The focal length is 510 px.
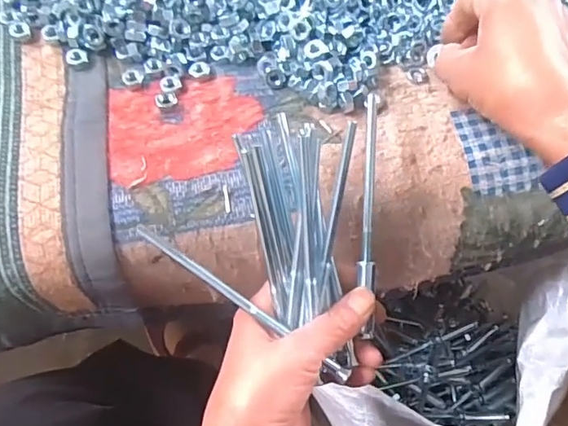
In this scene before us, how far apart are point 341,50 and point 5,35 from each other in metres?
0.24

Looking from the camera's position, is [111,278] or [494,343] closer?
[111,278]

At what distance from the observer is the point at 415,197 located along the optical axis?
327 millimetres

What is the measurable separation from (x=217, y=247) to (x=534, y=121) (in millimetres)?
199

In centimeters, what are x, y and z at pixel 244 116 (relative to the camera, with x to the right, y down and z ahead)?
(-2.6, -6.4, 35.0)

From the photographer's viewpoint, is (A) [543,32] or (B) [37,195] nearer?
(A) [543,32]

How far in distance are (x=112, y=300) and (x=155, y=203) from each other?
0.07m

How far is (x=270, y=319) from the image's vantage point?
0.950 feet

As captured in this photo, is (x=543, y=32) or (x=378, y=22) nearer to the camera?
(x=543, y=32)

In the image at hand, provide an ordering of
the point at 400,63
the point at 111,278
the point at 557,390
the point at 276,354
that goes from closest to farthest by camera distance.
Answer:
the point at 276,354, the point at 111,278, the point at 400,63, the point at 557,390

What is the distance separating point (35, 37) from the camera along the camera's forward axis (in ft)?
1.25

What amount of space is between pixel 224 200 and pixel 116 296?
0.09 metres

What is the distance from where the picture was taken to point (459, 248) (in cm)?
34.9

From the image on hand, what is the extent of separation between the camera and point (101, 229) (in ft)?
1.05

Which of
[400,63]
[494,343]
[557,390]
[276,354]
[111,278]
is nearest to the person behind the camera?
[276,354]

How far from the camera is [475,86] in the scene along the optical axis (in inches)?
11.57

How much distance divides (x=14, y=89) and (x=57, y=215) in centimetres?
10.5

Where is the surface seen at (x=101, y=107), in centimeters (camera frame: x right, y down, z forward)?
(-12.2, -7.0, 35.8)

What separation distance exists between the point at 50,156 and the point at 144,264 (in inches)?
3.61

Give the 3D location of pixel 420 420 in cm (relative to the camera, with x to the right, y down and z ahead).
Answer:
(10.8, 16.6, 39.2)

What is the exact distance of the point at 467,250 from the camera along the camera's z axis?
0.35 metres

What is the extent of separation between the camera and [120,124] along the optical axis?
352mm

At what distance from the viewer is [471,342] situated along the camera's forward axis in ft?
1.86
